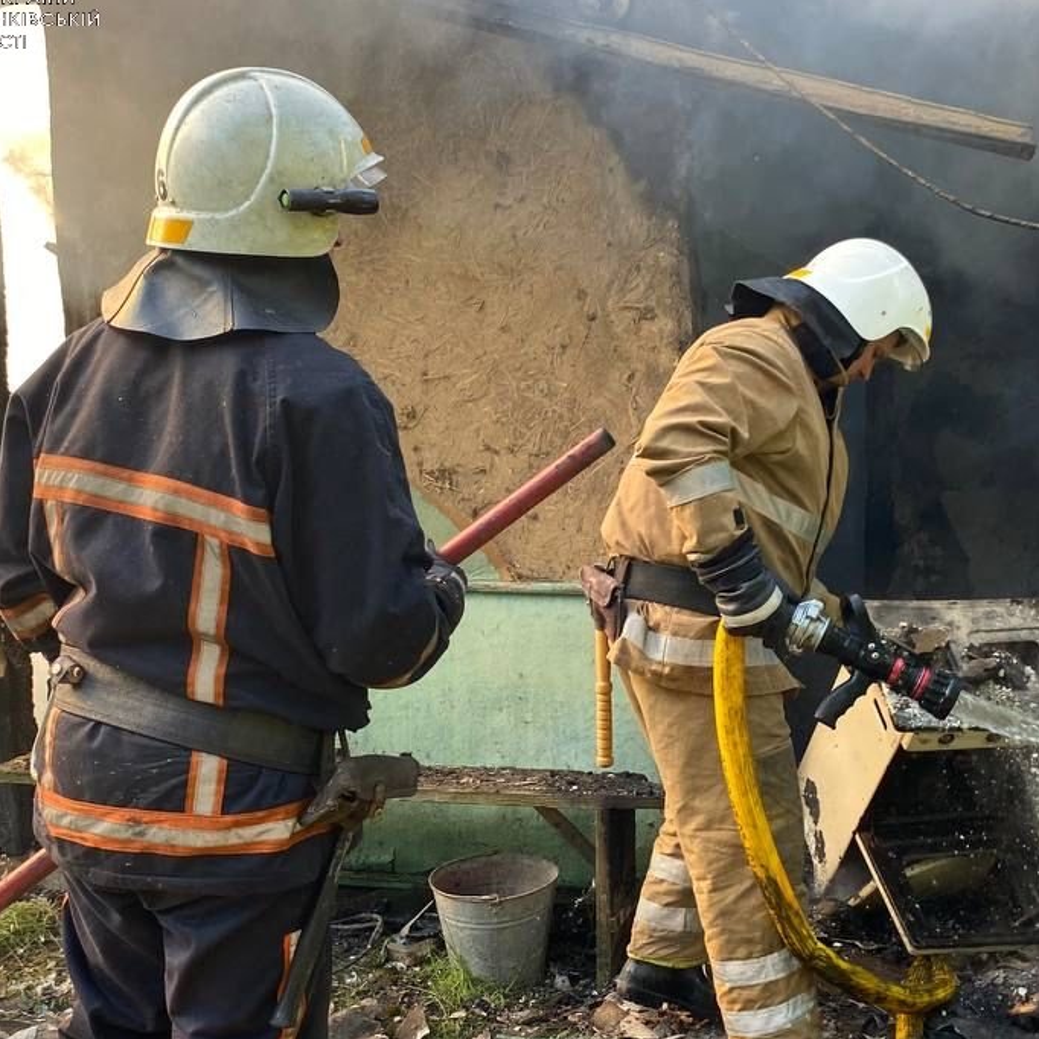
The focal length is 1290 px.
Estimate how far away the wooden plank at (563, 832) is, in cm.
514.1
